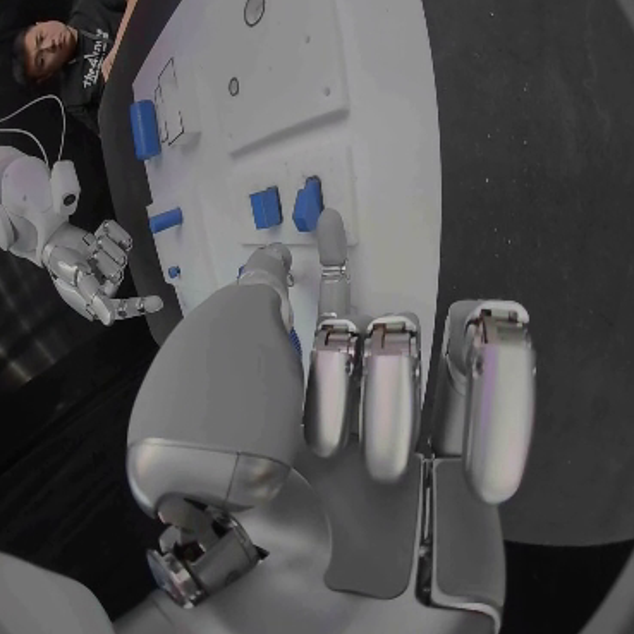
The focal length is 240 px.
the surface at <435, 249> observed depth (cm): 12.6
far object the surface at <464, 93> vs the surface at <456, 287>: surface at <456, 287>
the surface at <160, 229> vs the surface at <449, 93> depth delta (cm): 12.5
